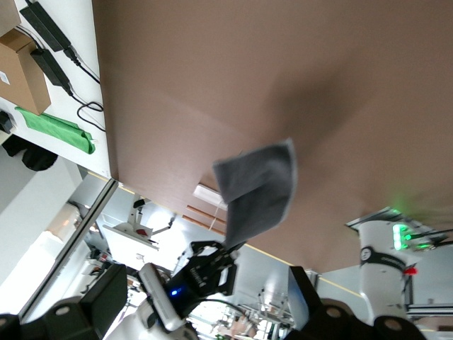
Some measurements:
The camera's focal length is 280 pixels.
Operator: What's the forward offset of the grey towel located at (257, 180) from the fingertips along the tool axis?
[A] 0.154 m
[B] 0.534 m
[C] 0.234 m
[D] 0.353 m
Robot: [D]
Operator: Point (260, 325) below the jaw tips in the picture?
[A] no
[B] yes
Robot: [B]
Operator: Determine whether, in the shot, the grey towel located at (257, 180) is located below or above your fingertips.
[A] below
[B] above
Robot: [B]
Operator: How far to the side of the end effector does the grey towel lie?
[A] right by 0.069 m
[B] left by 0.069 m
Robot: [A]
